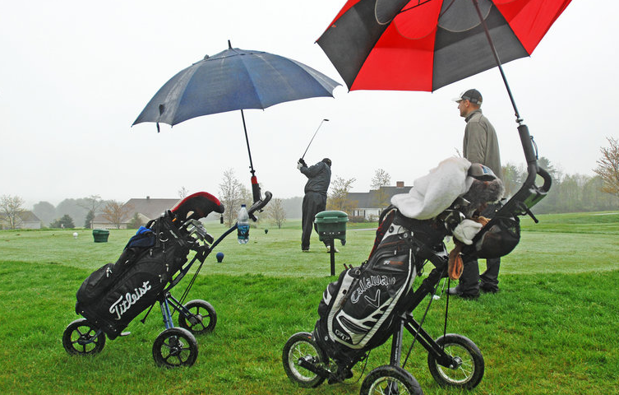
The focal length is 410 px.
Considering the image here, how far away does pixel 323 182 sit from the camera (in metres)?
9.15

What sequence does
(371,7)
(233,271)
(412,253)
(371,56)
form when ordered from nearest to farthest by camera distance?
1. (412,253)
2. (371,7)
3. (371,56)
4. (233,271)

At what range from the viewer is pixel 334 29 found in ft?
10.2

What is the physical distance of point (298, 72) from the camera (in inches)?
157

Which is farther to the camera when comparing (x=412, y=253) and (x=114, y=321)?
(x=114, y=321)

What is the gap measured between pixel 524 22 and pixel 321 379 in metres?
2.99

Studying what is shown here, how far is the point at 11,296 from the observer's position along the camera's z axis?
19.5ft

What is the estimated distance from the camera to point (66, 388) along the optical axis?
9.63 ft

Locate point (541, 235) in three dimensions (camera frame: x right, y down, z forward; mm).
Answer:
(7173, 1185, 12563)

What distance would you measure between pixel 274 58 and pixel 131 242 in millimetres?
2167

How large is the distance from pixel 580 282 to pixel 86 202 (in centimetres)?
5485

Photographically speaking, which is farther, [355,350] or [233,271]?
[233,271]

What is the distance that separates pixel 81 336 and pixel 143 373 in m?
0.82

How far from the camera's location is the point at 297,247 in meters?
10.7

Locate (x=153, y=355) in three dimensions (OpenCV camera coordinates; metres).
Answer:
(-1.27, 1.29, 3.33)

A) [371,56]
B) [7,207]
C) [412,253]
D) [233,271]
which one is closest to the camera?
[412,253]

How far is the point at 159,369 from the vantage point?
3191 mm

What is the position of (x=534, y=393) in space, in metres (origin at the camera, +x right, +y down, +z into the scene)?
(1.42, 1.24, 2.56)

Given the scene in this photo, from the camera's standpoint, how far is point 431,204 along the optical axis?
206 cm

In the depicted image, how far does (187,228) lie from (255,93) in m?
1.35

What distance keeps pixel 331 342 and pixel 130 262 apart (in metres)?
1.85

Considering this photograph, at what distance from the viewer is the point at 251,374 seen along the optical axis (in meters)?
3.03

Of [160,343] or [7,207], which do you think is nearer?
[160,343]
